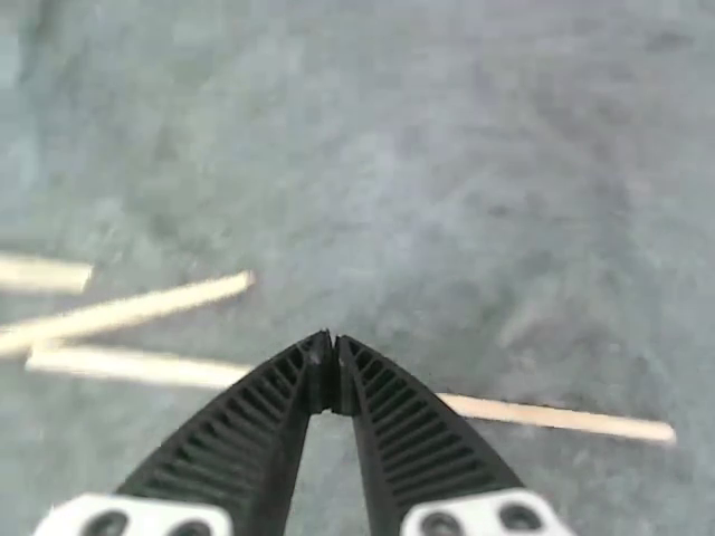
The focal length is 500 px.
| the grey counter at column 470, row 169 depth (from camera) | 16.3 cm |
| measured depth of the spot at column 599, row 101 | 17.0 cm |
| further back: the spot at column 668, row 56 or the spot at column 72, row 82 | the spot at column 668, row 56 |
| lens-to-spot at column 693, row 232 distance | 17.3 cm |
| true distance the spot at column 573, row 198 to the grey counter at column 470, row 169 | 3.6 cm |
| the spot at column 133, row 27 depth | 14.8 cm |
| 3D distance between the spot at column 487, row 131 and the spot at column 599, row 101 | 4.1 cm |
